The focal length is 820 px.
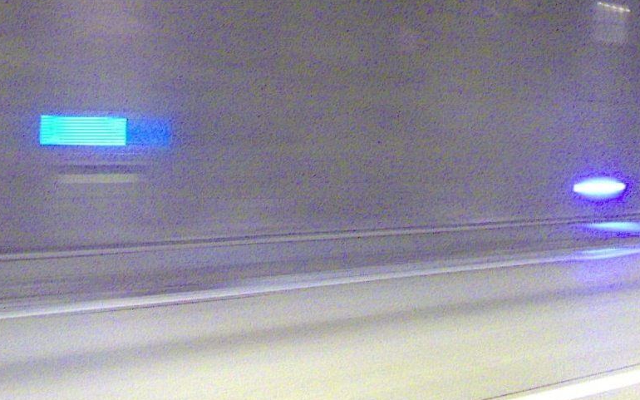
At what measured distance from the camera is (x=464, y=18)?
42.8 feet

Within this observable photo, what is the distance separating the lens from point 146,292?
781 cm

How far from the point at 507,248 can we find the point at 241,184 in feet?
13.4

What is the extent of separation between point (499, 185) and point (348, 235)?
3689 mm

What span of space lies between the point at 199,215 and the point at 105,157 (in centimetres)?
156

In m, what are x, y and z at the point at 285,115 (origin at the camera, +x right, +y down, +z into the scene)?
(-0.46, -1.06, 10.76)

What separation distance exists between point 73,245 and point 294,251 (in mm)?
2682

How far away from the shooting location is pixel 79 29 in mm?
8560

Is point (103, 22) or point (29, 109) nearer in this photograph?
point (29, 109)

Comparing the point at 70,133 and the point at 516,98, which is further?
the point at 516,98

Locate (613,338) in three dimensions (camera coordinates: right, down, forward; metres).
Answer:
(2.20, 1.01, 7.08)

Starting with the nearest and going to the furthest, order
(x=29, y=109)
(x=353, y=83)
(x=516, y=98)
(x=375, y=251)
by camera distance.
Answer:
1. (x=29, y=109)
2. (x=375, y=251)
3. (x=353, y=83)
4. (x=516, y=98)

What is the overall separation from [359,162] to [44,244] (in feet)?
16.0

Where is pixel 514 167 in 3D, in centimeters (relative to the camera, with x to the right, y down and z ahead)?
(305, -53, 1426)

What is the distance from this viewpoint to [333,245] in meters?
10.6

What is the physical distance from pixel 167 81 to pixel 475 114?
5.71 meters

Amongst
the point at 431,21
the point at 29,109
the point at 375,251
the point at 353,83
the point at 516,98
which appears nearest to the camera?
the point at 29,109

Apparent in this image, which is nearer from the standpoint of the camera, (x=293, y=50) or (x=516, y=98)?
(x=293, y=50)

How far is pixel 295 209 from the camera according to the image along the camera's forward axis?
36.2 feet

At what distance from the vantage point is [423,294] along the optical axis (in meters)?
8.38

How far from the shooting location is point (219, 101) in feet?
32.6

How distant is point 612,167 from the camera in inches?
650

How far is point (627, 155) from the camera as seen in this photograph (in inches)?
665
